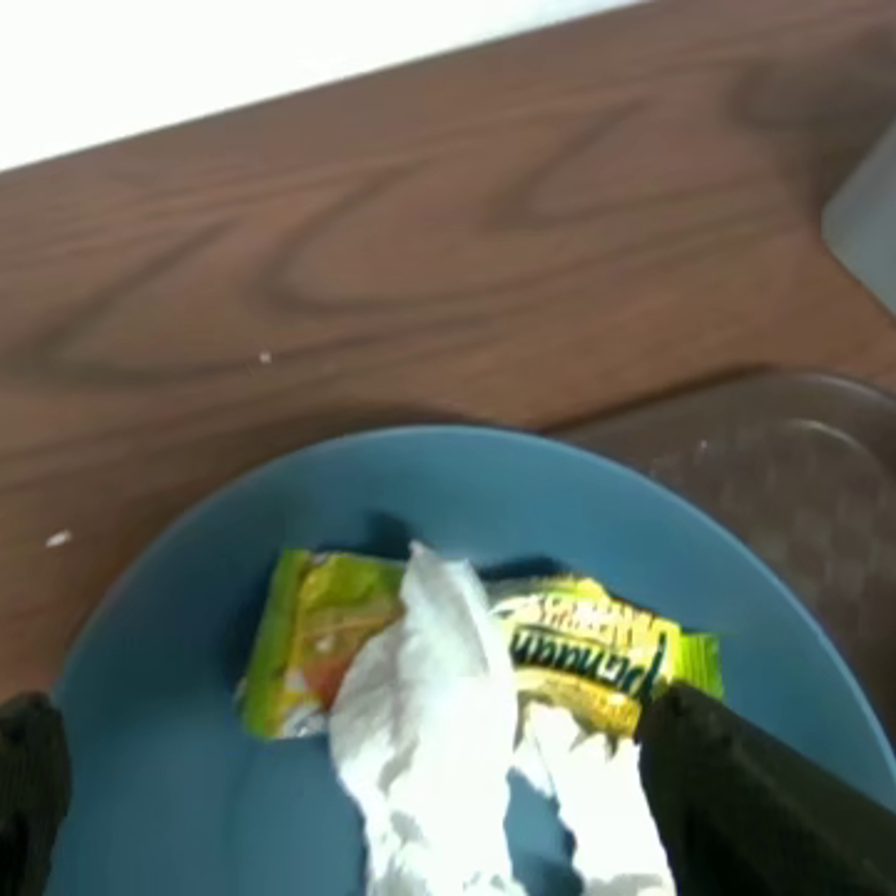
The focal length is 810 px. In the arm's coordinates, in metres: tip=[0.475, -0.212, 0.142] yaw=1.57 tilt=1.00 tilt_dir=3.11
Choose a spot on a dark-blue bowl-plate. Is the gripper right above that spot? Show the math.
Dark-blue bowl-plate: pixel (212, 812)
Where the gripper would land: (321, 844)
Error right in the image ≈ -0.029 m
Error up in the image ≈ 0.006 m
Image right, in the arm's axes = (cos(yaw), sin(yaw)) = (cos(1.57), sin(1.57)) = (0.001, 1.000)
Image up, in the arm's axes = (-sin(yaw), cos(yaw)) = (-1.000, 0.001)
Move = error right * image right + error up * image up = -0.029 * (0.001, 1.000) + 0.006 * (-1.000, 0.001) = (-0.006, -0.029) m
New position = tip + move = (0.475, -0.212) + (-0.006, -0.029) = (0.469, -0.241) m
Distance to move = sqrt((-0.006)^2 + (-0.029)^2) = 0.030 m
Lined up (within 0.02 m)? 0.030 >= 0.02, so no
